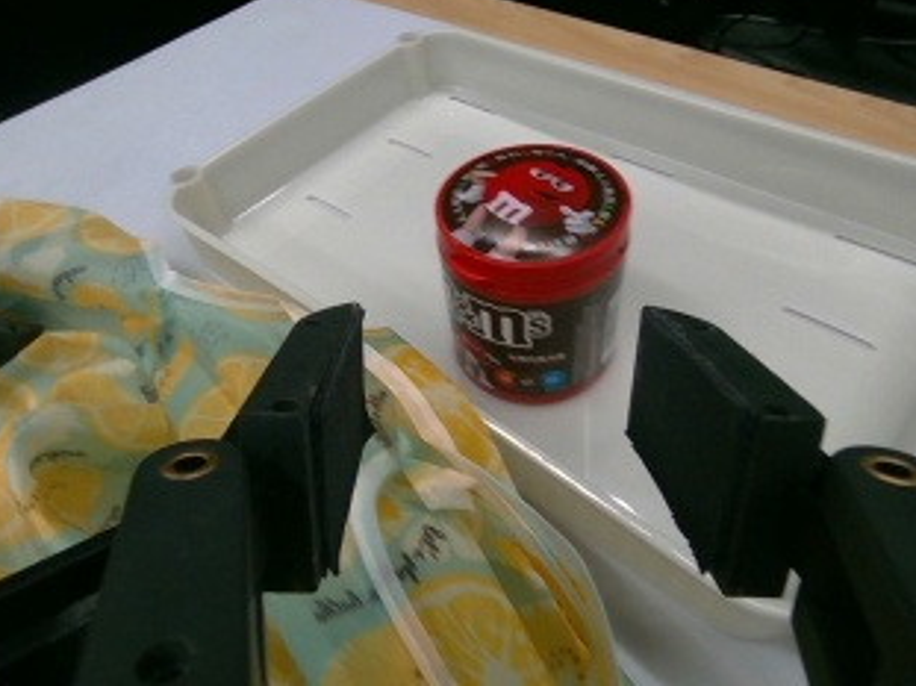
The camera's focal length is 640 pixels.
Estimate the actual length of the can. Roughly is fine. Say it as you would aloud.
Nine centimetres
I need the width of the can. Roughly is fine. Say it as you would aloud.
Six centimetres
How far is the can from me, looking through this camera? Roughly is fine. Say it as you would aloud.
Nineteen centimetres
